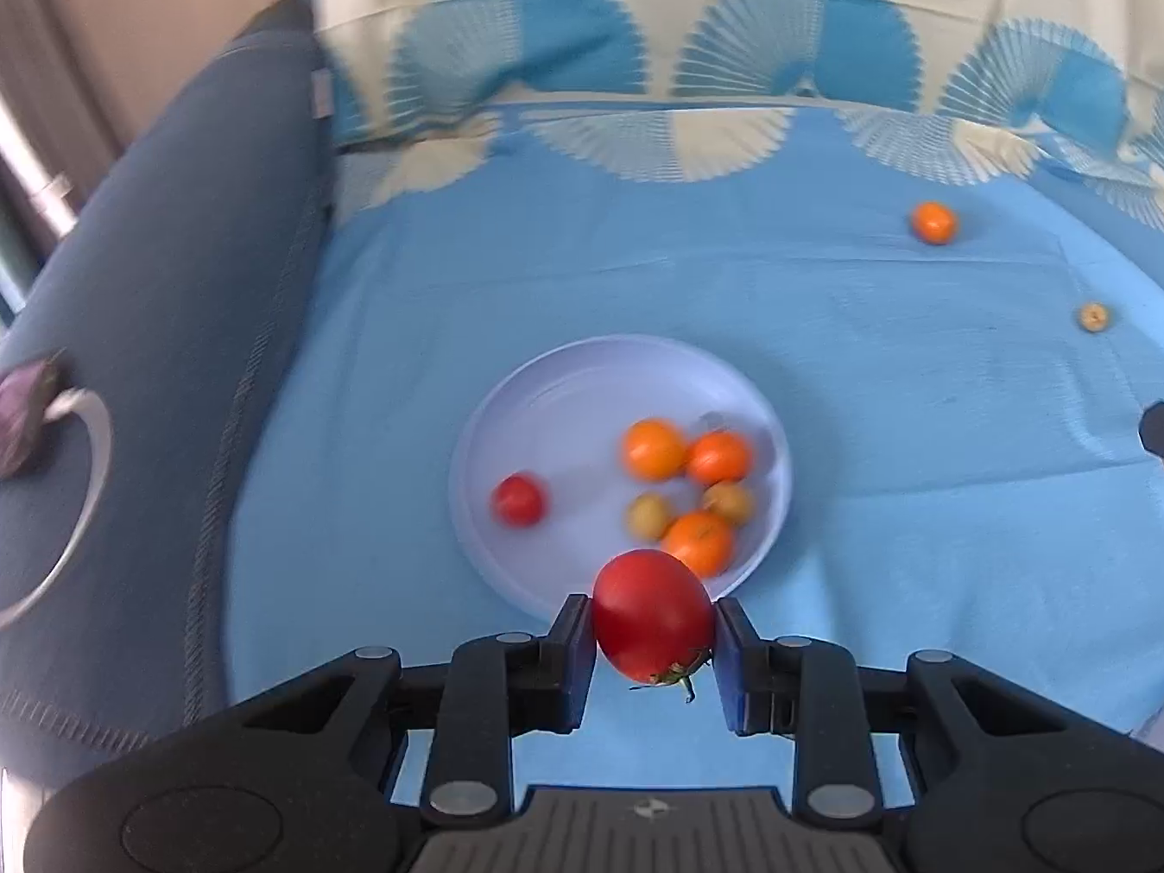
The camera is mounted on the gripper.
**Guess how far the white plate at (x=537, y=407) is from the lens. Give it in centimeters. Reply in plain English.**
From where the picture was taken, the white plate at (x=537, y=407) is about 40.7cm away.

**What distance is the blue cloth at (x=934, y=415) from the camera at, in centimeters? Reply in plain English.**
Along the camera's viewing axis, the blue cloth at (x=934, y=415) is 41.7cm out.

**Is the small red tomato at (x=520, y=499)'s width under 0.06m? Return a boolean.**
True

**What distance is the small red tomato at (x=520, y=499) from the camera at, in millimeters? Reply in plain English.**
The small red tomato at (x=520, y=499) appears at a camera distance of 359mm.

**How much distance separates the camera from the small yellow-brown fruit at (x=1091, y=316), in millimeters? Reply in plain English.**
Along the camera's viewing axis, the small yellow-brown fruit at (x=1091, y=316) is 451mm out.

